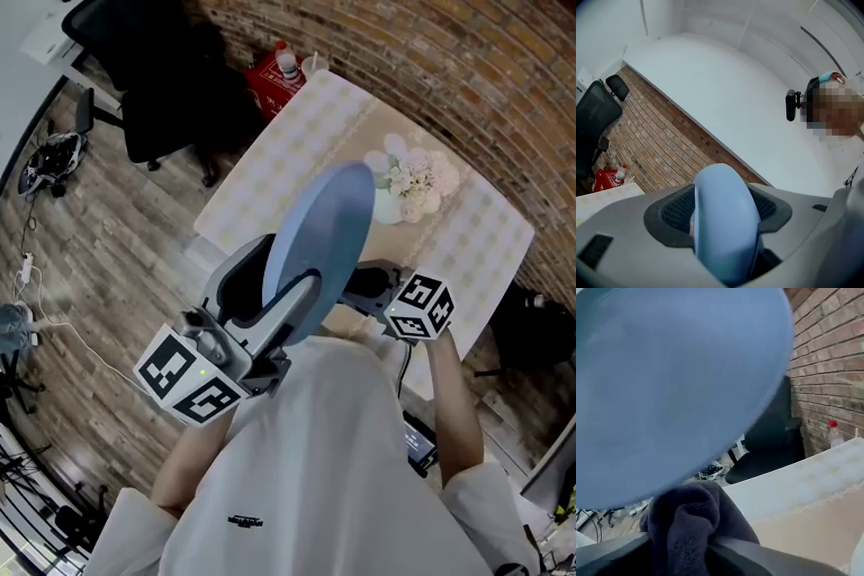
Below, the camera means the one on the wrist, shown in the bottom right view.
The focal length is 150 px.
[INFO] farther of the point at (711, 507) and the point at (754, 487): point at (754, 487)
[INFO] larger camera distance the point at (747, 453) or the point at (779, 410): point at (747, 453)
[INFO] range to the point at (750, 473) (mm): 1205
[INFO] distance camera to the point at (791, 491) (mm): 447
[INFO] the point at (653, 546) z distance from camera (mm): 58
